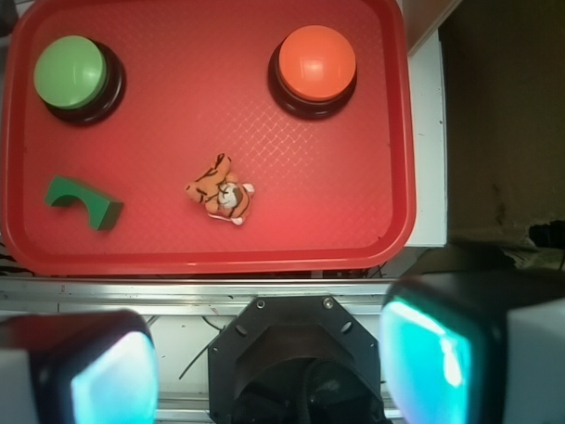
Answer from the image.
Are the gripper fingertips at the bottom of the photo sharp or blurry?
The gripper fingertips look blurry, with a bright cyan glow on them.

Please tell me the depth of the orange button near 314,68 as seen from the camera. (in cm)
26.8

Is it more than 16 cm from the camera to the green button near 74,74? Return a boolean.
true

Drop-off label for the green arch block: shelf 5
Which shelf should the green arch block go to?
Shelf 5

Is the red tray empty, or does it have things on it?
It has things on it

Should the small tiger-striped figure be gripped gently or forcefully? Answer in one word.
Gently

